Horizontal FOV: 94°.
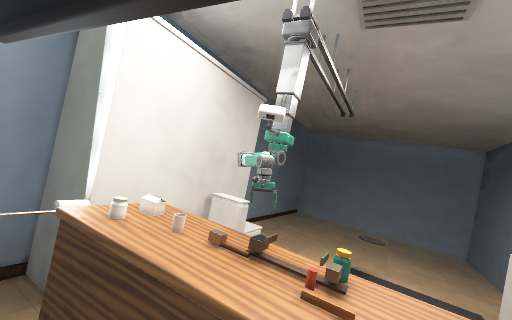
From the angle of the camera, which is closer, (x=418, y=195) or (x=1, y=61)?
(x=1, y=61)

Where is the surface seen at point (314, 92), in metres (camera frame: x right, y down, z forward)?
(1.049, -1.210, 4.313)

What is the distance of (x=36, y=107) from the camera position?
1.93m

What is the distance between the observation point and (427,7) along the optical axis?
5.971 ft

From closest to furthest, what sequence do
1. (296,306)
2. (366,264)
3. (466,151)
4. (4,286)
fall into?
1. (296,306)
2. (4,286)
3. (366,264)
4. (466,151)

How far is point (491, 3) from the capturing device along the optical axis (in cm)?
173.0

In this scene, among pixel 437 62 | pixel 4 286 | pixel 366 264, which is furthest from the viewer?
pixel 366 264

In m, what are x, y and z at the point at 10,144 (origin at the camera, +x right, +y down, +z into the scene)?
(-1.873, -0.118, 1.835)

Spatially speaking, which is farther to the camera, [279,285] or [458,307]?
[458,307]

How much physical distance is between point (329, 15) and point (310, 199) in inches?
254.37

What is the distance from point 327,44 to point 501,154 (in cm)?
525.9

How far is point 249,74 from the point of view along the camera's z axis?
4090 millimetres

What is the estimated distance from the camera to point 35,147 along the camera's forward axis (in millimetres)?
1966

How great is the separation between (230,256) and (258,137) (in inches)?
161.66

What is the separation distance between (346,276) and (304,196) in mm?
7194

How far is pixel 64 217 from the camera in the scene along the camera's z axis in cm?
122.2

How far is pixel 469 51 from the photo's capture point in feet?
7.58

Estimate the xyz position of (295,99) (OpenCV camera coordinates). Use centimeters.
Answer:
(29.8, -45.6, 181.3)

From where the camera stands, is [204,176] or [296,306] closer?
[296,306]

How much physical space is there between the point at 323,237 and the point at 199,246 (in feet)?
15.87

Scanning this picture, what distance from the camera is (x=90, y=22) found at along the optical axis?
0.11 metres

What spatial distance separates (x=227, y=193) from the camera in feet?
10.37

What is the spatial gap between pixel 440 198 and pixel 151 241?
7.55 m
